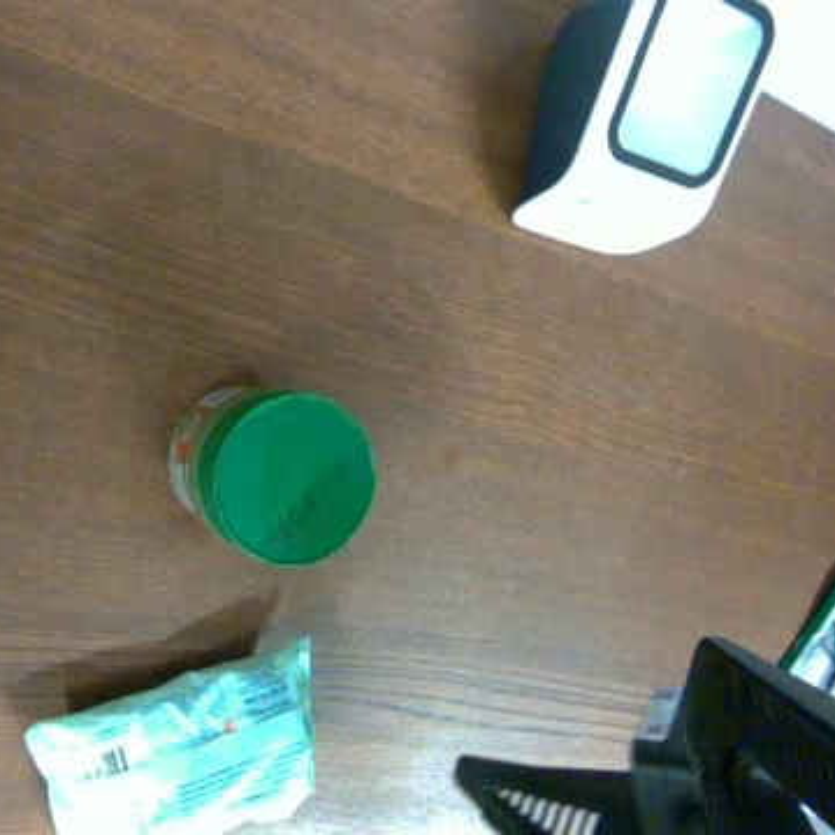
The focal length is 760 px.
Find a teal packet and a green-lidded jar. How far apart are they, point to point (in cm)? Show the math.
Teal packet: at (184, 761), depth ≈ 32.6 cm
Green-lidded jar: at (272, 460), depth ≈ 27.7 cm
Offset in the image plane ≈ 14.0 cm
Depth offset = 32.6 − 27.7 = 4.9 cm
Straight-line distance = √(offset in the image plane² + depth offset²) = √(14.0² + 4.9²) = 14.8 cm
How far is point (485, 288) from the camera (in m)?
0.405
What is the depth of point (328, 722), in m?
0.387
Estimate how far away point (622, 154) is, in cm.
35.2
